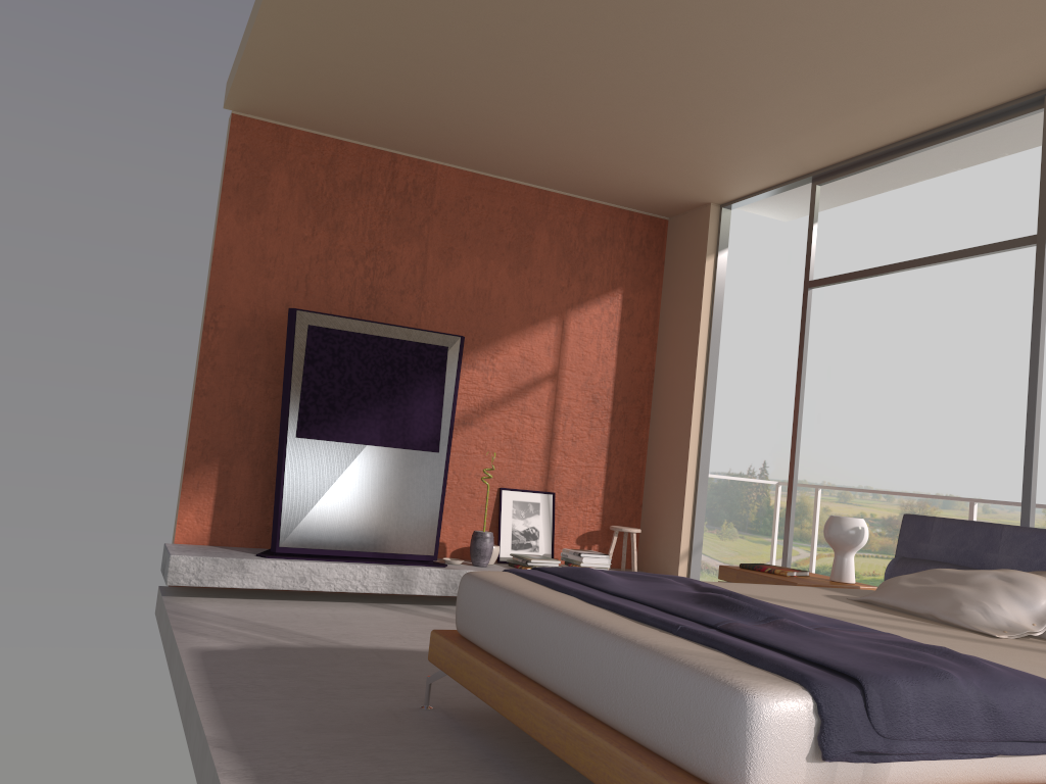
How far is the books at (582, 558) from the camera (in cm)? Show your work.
Opposite edges: (560, 556), (610, 561)
True size ≈ 36.9 cm
Apparent size = √((610 − 560)² + (561 − 556)²) = 50 px
Focal length ≈ 910 px
Distance from the camera = focal length × true size / apparent size = 910 × 36.9 / 50 = 671.6 cm
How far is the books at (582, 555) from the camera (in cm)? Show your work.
Opposite edges: (560, 555), (610, 559)
True size ≈ 36.5 cm
Apparent size = √((610 − 560)² + (559 − 555)²) = 50 px
Distance from the camera = focal length × true size / apparent size = 910 × 36.5 / 50 = 664.3 cm
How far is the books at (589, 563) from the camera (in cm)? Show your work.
Opposite edges: (560, 563), (610, 563)
True size ≈ 36.3 cm
Apparent size = 610 − 560 = 50 px
Distance from the camera = focal length × true size / apparent size = 910 × 36.3 / 50 = 660.7 cm
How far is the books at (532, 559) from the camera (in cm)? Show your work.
Opposite edges: (512, 558), (560, 561)
True size ≈ 34.2 cm
Apparent size = √((560 − 512)² + (561 − 558)²) = 48 px
Distance from the camera = focal length × true size / apparent size = 910 × 34.2 / 48 = 648.4 cm
